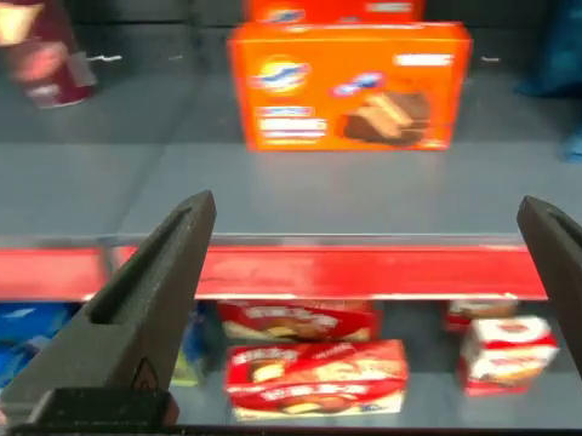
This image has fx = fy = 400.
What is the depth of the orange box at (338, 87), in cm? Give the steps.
Real span ~ 18.1 cm
Endpoints: (237, 87), (460, 87)
Span in pixels = 460 - 237 = 223 px
Distance = focal length * real span / span in pixels = 400 * 18.1 / 223 = 32.5 cm
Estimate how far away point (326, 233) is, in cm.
28.6
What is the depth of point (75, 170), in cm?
34.2
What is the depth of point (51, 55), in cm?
38.3
